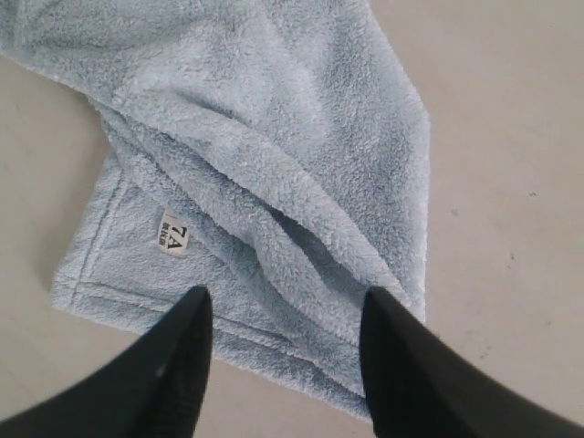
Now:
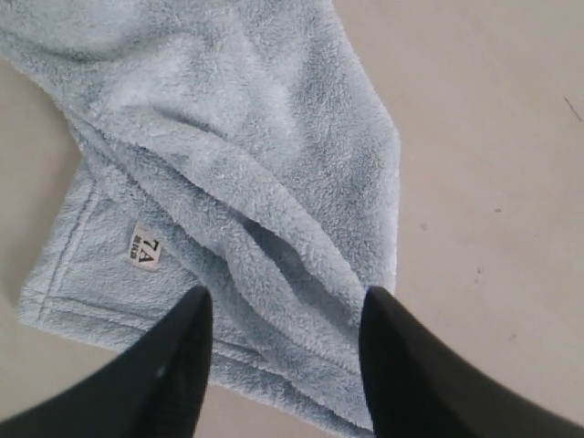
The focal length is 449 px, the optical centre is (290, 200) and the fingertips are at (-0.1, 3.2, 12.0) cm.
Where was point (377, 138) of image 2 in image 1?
[406, 120]
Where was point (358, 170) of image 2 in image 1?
[386, 154]
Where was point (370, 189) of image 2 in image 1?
[398, 173]
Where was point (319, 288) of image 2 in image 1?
[347, 276]
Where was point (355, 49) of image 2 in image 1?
[383, 28]
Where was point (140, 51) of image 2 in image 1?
[161, 40]
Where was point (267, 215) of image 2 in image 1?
[290, 204]
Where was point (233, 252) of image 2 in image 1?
[261, 239]
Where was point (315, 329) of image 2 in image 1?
[345, 317]
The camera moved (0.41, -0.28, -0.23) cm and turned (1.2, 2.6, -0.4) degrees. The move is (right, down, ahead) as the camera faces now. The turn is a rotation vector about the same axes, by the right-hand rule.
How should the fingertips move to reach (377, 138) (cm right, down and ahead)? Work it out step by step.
In image 1: (406, 120)
Lens distortion: small
Corrected for the turn = (406, 120) rotated by (-1.2, -2.6, 0.4) degrees = (385, 131)
Disparity in x = 385 − 377 = 8 px, too small to triangulate
Depth ≈ 27.1 cm
Right of the camera = (x − centre x) × depth / focal length = (377 − 290) × 27.1 / 449 = 5.3 cm
Down from the camera = (y − centre y) × depth / focal length = (138 − 200) × 27.1 / 449 = -3.7 cm
From the fingertips = (right, down, depth) − fingertips = (5.3, -3.7, 27.1) − (-0.1, 3.2, 12.0) = (5.4, -6.9, 15.1) cm
If I closed now, would that point be between the fingertips? no
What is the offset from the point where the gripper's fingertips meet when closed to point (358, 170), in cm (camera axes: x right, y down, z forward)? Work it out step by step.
In image 1: (386, 154)
Lens distortion: small
Corrected for the turn = (386, 154) rotated by (-1.2, -2.6, 0.4) degrees = (365, 164)
Disparity in x = 365 − 358 = 7 px, too small to triangulate
Depth ≈ 26.9 cm
Right of the camera = (x − centre x) × depth / focal length = (358 − 290) × 26.9 / 449 = 4.1 cm
Down from the camera = (y − centre y) × depth / focal length = (170 − 200) × 26.9 / 449 = -1.8 cm
From the fingertips = (right, down, depth) − fingertips = (4.1, -1.8, 26.9) − (-0.1, 3.2, 12.0) = (4.2, -5.0, 14.9) cm
If I closed now, would that point be between the fingertips? no
